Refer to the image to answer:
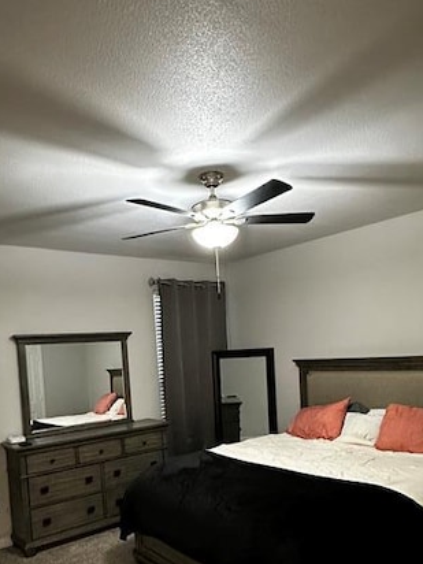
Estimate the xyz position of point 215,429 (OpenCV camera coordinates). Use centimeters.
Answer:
(5, 171, 495)

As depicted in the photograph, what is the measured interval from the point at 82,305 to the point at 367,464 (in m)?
2.85

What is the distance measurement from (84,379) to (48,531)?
1.37m

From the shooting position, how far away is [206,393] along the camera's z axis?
16.1 feet

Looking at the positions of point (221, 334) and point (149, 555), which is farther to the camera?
point (221, 334)

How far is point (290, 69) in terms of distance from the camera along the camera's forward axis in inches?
71.9

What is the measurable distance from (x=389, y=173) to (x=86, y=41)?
6.42 ft

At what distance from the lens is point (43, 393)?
3915mm

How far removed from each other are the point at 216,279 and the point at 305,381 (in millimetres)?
1628

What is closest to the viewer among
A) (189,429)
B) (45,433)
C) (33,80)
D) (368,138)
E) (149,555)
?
(33,80)

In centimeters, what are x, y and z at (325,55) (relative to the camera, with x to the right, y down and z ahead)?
(39, -75, 177)

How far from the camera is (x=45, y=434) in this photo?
3.80m

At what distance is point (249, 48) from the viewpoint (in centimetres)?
170

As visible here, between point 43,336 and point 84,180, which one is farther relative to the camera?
point 43,336

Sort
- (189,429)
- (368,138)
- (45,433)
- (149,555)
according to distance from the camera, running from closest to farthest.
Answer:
(368,138) → (149,555) → (45,433) → (189,429)

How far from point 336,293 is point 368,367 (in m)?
0.78

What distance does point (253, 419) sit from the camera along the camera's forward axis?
16.1 ft

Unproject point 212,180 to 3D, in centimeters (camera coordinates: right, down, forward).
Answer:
(1, -53, 271)

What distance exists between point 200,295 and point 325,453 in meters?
2.37

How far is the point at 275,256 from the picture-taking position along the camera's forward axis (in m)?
4.97

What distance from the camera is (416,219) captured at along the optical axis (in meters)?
3.84

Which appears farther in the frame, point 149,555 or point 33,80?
point 149,555

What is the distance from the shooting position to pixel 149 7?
4.92ft
